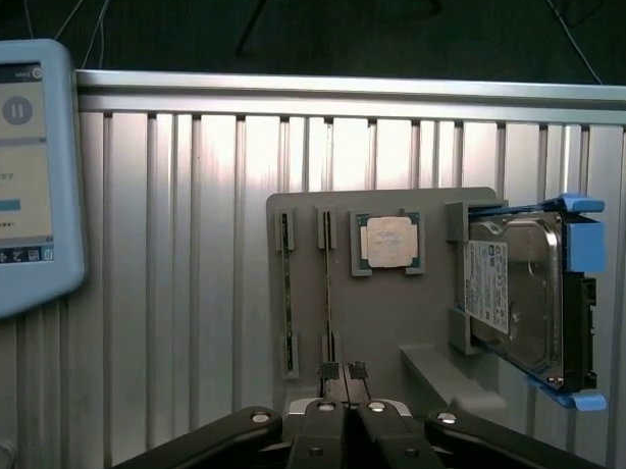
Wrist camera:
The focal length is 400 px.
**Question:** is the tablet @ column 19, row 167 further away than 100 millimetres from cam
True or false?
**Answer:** true

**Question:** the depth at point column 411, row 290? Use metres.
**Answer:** Point column 411, row 290 is at a depth of 0.360 metres.

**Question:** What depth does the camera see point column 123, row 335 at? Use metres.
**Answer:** Seen from the camera, point column 123, row 335 lies at a depth of 0.363 metres.

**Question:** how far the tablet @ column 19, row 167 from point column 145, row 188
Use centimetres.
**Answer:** Straight-line distance, the tablet @ column 19, row 167 to point column 145, row 188: 9.8 centimetres.

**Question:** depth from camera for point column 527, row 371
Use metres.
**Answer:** The estimated depth of point column 527, row 371 from the camera is 0.247 metres.

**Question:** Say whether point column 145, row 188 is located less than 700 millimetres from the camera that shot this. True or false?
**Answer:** true

